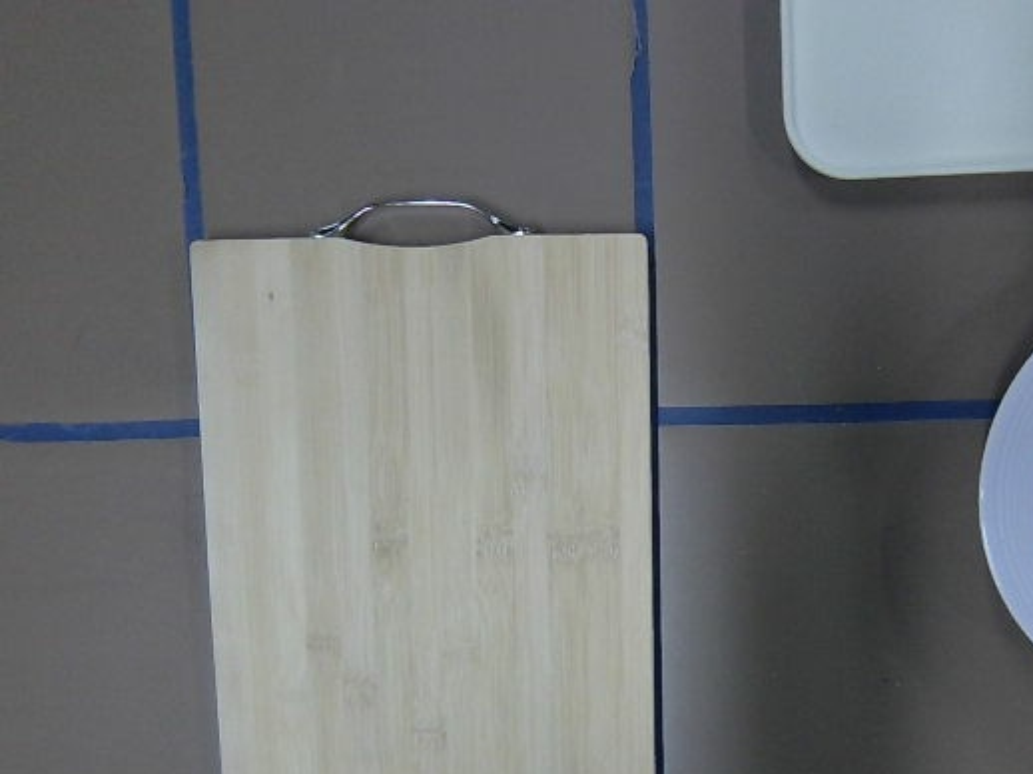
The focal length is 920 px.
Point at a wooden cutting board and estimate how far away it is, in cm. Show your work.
Position in the image: (427, 417)
Endpoints: (208, 548), (651, 541)
Span in pixels = sqrt((651 - 208)**2 + (548 - 541)**2) = 443 px
Physical span ~ 24.0 cm
Depth = focal length * physical span / span in pixels = 920 * 24.0 / 443 = 49.8 cm
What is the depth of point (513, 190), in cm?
48.4
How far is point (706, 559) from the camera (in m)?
0.50
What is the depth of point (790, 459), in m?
0.49
